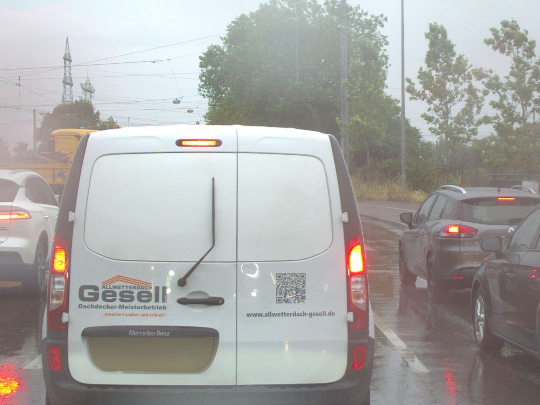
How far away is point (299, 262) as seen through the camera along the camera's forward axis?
5.78m

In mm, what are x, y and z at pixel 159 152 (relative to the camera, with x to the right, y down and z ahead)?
(-557, -251, 5833)

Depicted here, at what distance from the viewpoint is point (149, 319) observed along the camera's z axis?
18.9 feet

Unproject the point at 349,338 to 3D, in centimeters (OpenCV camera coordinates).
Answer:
(40, 68, 584)

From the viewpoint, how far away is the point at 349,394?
577 centimetres

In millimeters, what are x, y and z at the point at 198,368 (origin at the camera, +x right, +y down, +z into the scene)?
(-350, 808, 5660)

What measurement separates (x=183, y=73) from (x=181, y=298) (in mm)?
1127

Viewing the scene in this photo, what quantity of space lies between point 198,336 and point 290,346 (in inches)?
18.0

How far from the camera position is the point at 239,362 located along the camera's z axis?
573 cm

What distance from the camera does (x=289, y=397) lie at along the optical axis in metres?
5.72

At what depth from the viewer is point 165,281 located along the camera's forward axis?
5.76 m

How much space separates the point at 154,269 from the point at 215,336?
45 cm

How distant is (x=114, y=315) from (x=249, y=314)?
2.20 ft

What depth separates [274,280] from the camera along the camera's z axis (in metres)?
5.79

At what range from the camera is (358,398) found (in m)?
5.76

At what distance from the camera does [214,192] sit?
19.0 ft

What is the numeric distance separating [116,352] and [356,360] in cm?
121

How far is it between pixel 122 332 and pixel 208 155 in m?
1.11
